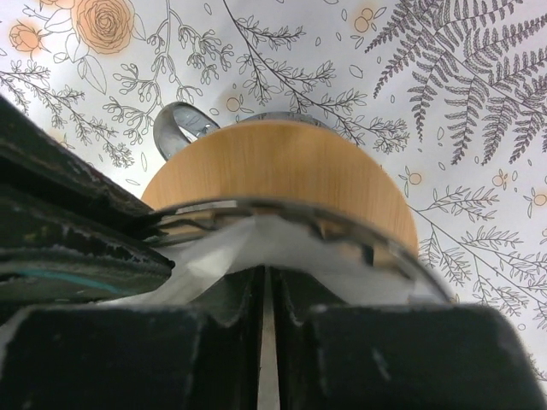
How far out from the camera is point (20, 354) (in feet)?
0.101

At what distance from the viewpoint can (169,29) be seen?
0.211 meters

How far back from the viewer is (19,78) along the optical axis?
22.8cm

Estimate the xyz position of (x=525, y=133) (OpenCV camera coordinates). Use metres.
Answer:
(0.166, -0.047, 0.217)

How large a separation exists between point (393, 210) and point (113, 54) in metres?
0.202

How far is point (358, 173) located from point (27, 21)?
0.775 feet

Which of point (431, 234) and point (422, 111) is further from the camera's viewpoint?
point (431, 234)

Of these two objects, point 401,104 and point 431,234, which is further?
point 431,234

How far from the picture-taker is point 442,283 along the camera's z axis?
0.257 metres

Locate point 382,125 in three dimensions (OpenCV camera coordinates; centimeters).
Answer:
(7.3, -5.3, 22.2)

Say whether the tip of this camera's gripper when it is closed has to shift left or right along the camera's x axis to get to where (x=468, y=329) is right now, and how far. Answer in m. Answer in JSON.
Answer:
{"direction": "right", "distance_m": 0.021}

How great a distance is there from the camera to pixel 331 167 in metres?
0.126

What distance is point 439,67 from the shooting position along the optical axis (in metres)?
0.208

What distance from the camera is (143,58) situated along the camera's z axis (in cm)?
21.8

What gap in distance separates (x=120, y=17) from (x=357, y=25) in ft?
0.490

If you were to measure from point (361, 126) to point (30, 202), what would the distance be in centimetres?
20.6

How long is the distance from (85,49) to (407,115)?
8.50 inches

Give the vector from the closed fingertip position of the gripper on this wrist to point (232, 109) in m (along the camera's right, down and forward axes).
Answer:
(-0.024, -0.082, 0.076)

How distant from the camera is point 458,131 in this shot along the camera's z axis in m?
0.219

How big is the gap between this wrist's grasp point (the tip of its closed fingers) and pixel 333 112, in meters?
0.115

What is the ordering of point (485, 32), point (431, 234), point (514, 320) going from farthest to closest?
1. point (431, 234)
2. point (485, 32)
3. point (514, 320)

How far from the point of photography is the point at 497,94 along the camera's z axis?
21.0 centimetres

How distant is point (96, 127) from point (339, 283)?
0.688 feet

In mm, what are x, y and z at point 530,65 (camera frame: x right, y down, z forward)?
(159, -86, 204)

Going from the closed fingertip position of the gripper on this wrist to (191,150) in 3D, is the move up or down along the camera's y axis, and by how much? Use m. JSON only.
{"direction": "up", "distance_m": 0.039}

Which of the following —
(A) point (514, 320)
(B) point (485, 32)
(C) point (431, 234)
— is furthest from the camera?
(C) point (431, 234)

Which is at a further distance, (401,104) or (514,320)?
(401,104)
